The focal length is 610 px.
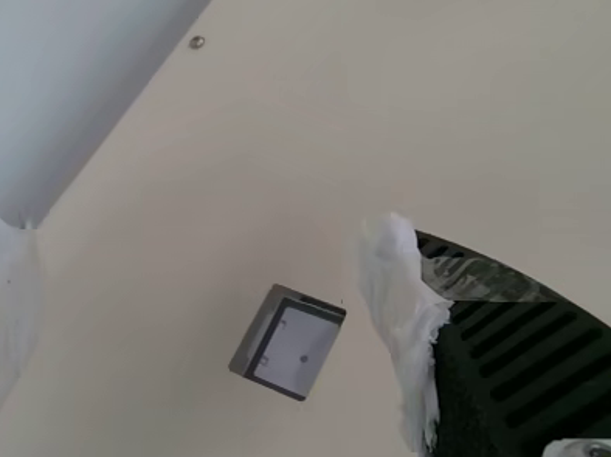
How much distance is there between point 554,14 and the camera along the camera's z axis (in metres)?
0.455

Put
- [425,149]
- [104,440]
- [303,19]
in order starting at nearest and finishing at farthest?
1. [104,440]
2. [425,149]
3. [303,19]

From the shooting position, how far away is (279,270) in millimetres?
373

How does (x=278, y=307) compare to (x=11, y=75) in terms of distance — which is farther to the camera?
(x=11, y=75)

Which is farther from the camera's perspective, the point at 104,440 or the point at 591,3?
the point at 591,3

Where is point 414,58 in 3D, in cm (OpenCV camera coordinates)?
(7.8, -12.4, 45.3)

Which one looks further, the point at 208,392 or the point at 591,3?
the point at 591,3

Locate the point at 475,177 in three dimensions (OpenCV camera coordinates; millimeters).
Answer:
(104, -31, 388)

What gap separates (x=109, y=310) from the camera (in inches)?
14.77

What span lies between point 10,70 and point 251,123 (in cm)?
19.1

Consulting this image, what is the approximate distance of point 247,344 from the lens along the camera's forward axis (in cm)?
35.0

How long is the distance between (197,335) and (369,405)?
0.356ft

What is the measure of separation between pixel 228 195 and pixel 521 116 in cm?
19.8

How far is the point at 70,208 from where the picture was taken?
0.426 meters

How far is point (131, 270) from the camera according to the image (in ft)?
1.276

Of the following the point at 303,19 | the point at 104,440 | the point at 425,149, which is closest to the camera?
the point at 104,440

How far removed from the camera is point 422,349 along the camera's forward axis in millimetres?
98

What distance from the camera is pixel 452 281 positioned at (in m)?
0.106

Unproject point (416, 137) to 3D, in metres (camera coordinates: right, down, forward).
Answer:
(0.073, -0.061, 0.413)

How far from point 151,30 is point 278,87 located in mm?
181

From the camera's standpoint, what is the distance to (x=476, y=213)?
37.4cm

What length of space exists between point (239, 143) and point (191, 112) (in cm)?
5.4

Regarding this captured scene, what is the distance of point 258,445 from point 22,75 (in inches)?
13.20
